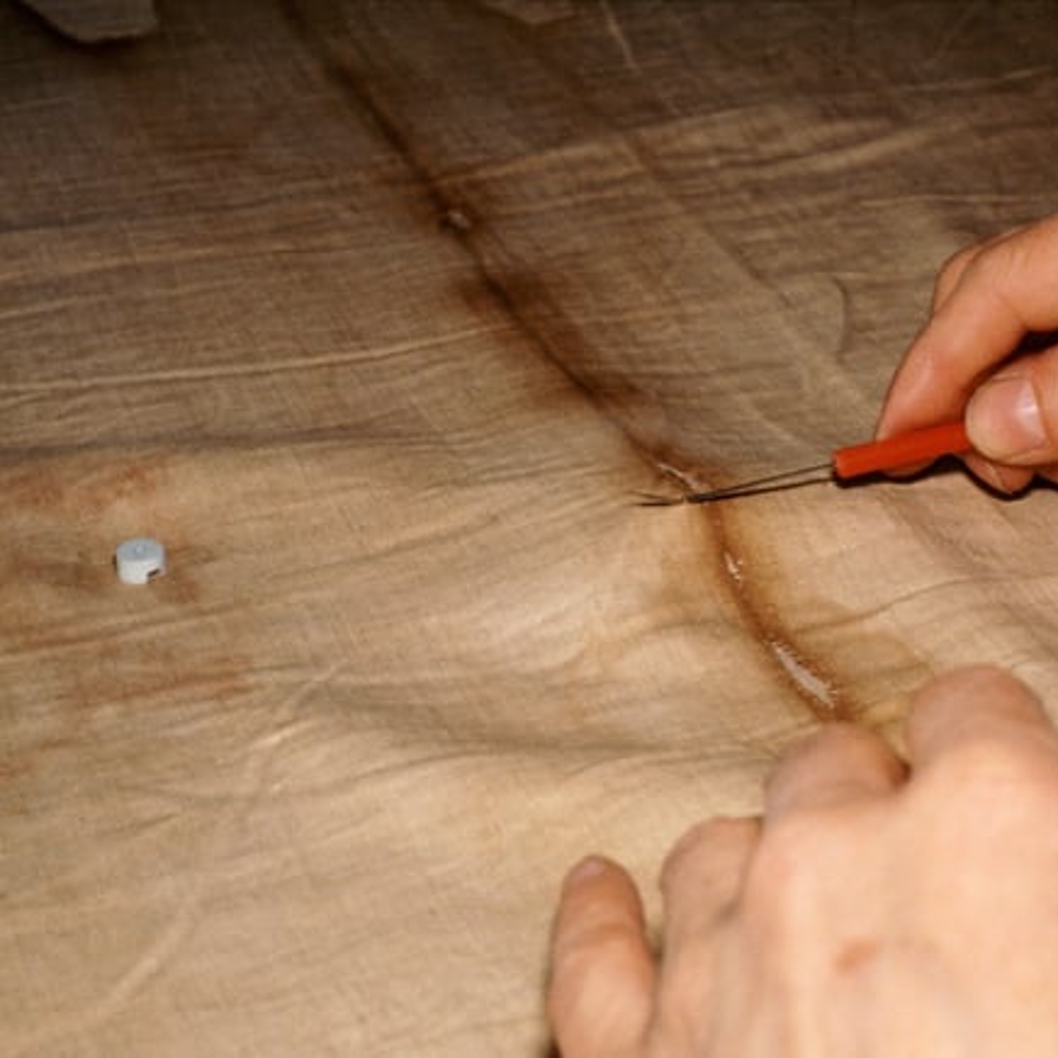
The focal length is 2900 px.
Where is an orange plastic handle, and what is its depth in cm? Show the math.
Location: (901, 451)
Edge pixels: (833, 468), (966, 434)
Apparent span = √((966 − 833)² + (468 − 434)²) = 137 px
Real span ≈ 3.0 cm
Distance = focal length × real span ÷ apparent span = 2900 × 3.0 ÷ 137 = 63.5 cm
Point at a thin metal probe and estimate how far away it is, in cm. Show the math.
Location: (747, 487)
Edge pixels: (638, 504), (830, 473)
Apparent span = √((830 − 638)² + (504 − 473)²) = 194 px
Real span ≈ 4.3 cm
Distance = focal length × real span ÷ apparent span = 2900 × 4.3 ÷ 194 = 64.3 cm
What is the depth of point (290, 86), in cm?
74.9
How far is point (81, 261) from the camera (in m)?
0.675
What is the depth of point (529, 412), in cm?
65.0
